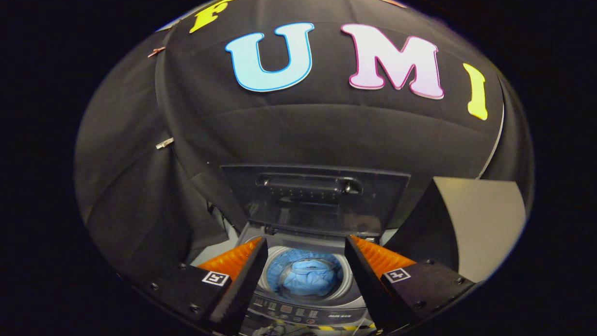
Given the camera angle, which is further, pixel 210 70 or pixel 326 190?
pixel 210 70

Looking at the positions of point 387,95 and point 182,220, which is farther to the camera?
point 182,220

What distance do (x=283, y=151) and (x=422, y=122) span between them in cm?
54.5

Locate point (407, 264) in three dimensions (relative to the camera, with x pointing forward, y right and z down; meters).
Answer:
(0.068, 0.074, 0.075)

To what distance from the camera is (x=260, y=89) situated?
46.9cm

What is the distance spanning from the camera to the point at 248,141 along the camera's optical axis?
616 millimetres

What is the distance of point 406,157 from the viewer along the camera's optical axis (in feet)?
1.667

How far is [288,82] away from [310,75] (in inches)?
3.05

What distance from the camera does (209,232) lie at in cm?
98.6

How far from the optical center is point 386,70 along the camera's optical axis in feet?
1.125

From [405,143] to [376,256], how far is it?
53.9 centimetres

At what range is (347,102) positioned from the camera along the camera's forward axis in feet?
1.473

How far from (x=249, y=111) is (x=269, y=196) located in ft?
1.290

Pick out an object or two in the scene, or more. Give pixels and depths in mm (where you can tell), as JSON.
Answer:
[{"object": "washing machine lid", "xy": [314, 197], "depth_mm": 280}, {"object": "blue clothes", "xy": [306, 277]}]

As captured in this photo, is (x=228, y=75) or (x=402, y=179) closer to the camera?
(x=402, y=179)

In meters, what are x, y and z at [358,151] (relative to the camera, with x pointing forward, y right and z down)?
(0.547, 0.217, -0.070)

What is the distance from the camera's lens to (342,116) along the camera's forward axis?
482mm

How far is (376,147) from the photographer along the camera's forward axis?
51.9cm
